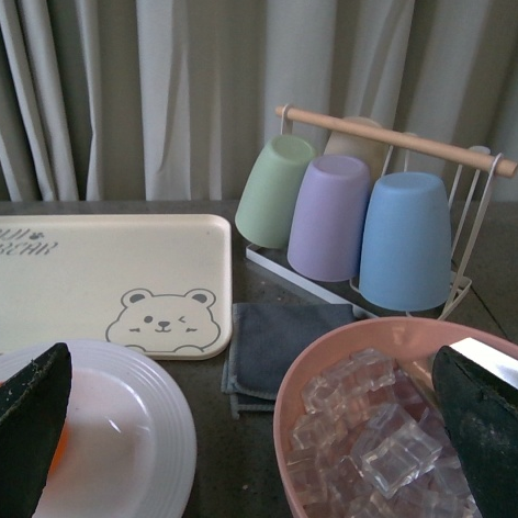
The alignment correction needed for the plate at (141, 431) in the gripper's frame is 65 mm to the left and 205 mm down.
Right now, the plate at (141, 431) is 258 mm from the gripper tips.
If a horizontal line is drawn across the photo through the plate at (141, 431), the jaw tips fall above it.
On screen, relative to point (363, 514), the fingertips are higher.
